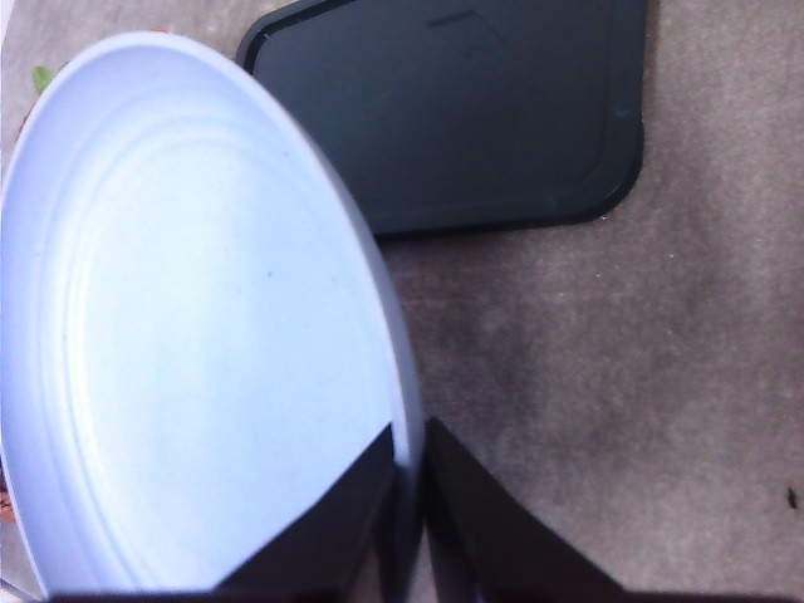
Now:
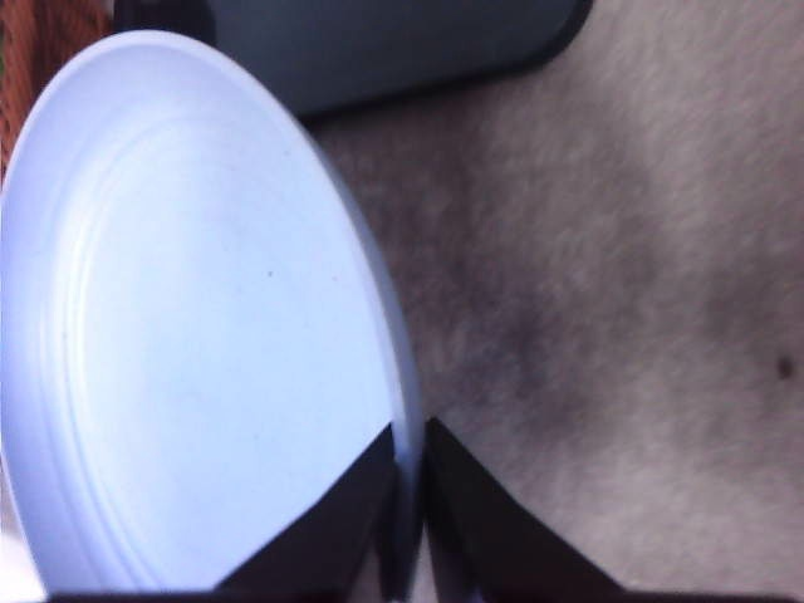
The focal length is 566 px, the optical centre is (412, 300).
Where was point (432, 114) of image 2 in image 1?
[494, 247]
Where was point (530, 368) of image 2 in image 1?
[568, 479]
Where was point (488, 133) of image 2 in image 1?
[542, 268]
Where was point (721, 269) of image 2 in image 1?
[743, 408]
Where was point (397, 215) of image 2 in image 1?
[455, 327]
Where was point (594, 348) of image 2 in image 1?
[628, 466]
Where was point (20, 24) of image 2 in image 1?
hidden
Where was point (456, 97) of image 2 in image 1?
[517, 235]
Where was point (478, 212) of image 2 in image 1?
[528, 333]
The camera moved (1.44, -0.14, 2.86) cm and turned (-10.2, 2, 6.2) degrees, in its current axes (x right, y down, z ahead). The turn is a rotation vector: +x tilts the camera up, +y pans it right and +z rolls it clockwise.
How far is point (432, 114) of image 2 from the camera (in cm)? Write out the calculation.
Match in image 1: (494, 247)
Lens distortion: small
With the camera's turn undone = (494, 247) rotated by (10.2, -2, -6.2) degrees = (464, 135)
Disparity in x = 464 - 432 = 32 px
Pixels from centre = 464 - 412 = 52 px
Depth = (focal length * move right - pixels from centre * move ahead) / disparity = (566 * 1.44 - 52 * 2.86) / 32 = (815.04 - 148.72) / 32 = 666.32 / 32 = 20.8 cm
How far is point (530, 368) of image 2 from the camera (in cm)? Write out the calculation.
Match in image 1: (568, 479)
Lens distortion: small
With the camera's turn undone = (568, 479) rotated by (10.2, -2, -6.2) degrees = (554, 356)
Disparity in x = 554 - 530 = 24 px
Pixels from centre = 554 - 412 = 142 px
Depth = (focal length * move right - pixels from centre * move ahead) / disparity = (566 * 1.44 - 142 * 2.86) / 24 = (815.04 - 406.12) / 24 = 408.92 / 24 = 17.0 cm
